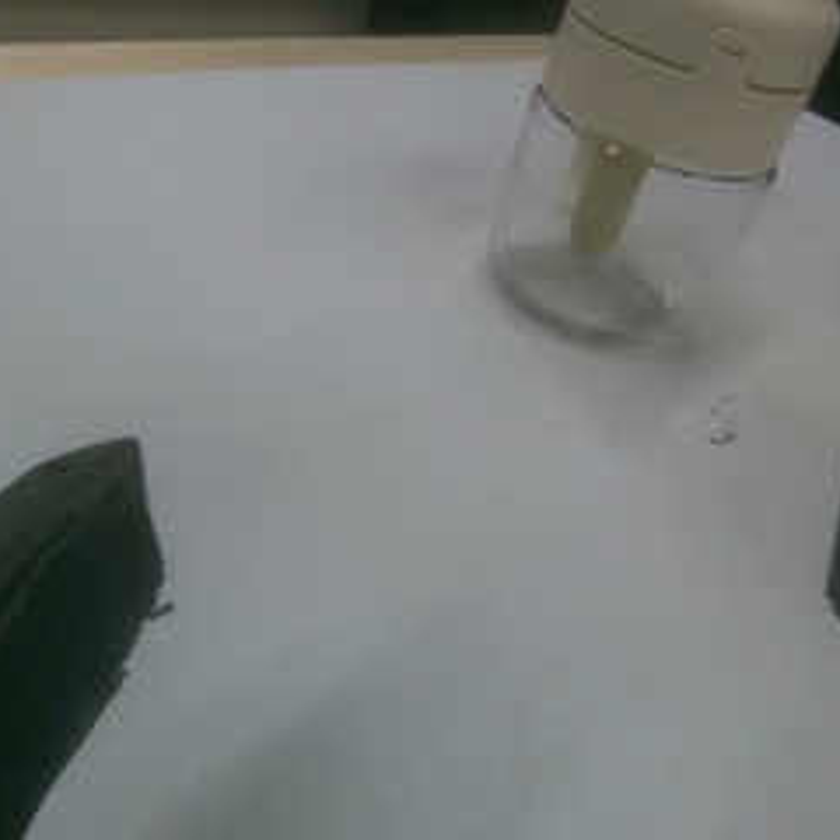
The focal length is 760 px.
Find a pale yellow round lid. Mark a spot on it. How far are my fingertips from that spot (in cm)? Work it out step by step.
Where the fingertips would meet: pixel (485, 463), depth ≈ 11.2 cm
Pale yellow round lid: pixel (680, 78), depth ≈ 20.6 cm
Forward = object depth − fingertip depth = 20.6 − 11.2 = 9.4 cm
Right of the fingertips ≈ 6.3 cm
Down from the fingertips ≈ -10.0 cm
Total distance = √(forward² + right² + down²) = √(9.4² + 6.3² + (-10.0)²) = 15.1 cm
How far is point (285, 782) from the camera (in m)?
0.136
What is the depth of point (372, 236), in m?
0.291
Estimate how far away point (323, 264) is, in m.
0.268
